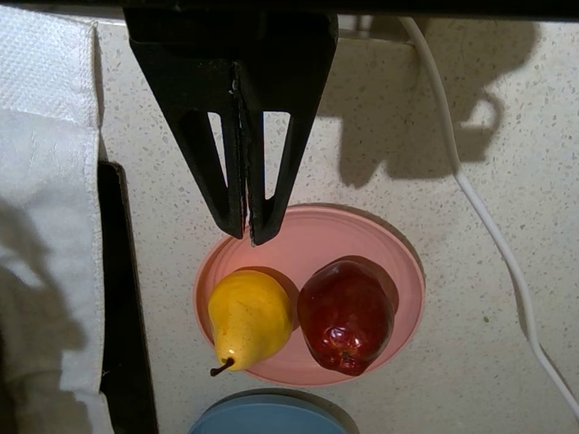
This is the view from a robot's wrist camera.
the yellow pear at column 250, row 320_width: 0.06 m
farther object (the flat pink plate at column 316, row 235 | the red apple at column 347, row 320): the flat pink plate
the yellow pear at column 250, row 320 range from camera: 0.29 m
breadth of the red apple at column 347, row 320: 0.07 m
